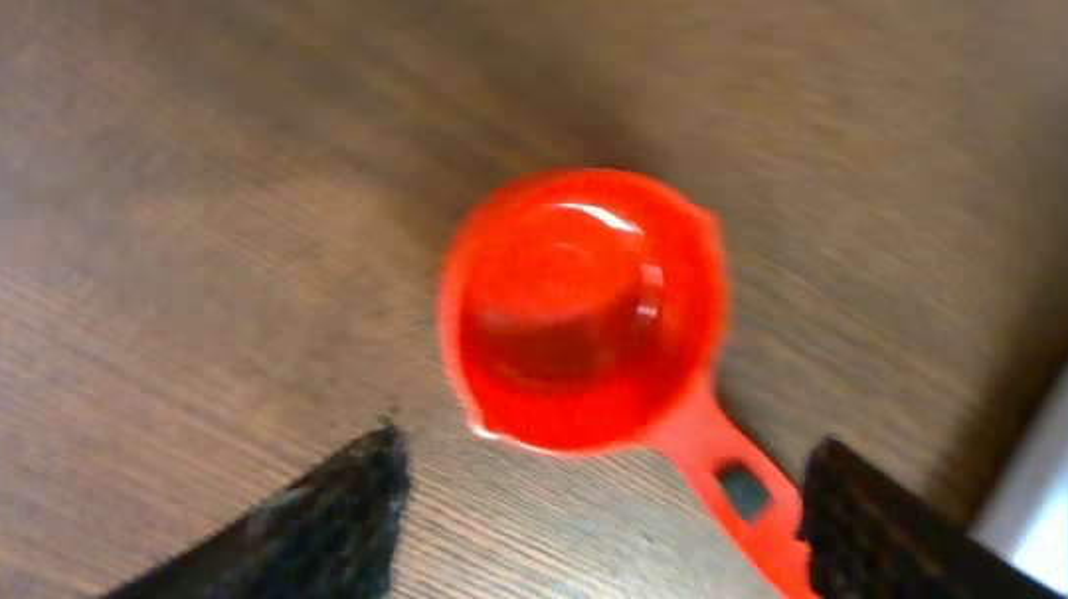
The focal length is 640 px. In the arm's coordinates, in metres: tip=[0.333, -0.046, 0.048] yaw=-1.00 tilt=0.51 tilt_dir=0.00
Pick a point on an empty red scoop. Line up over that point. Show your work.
Empty red scoop: pixel (586, 311)
Where the gripper would land: (546, 388)
Offset right in the picture ≈ 0.011 m
Offset up in the picture ≈ 0.017 m
Picture right, in the arm's axes = (cos(yaw), sin(yaw)) = (cos(-1.00), sin(-1.00)) = (0.540, -0.841)
Picture up, in the arm's axes = (-sin(yaw), cos(yaw)) = (0.841, 0.540)
Move = offset right × picture right + offset up × picture up = 0.011 × (0.540, -0.841) + 0.017 × (0.841, 0.540) = (0.020, 0.000) m
New position = tip + move = (0.333, -0.046) + (0.020, 0.000) = (0.353, -0.046) m
Distance to move = √(0.020² + 0.000²) = 0.02000 m
Lined up before moving (within 0.02 m)? 0.02000 ≥ 0.02, so no
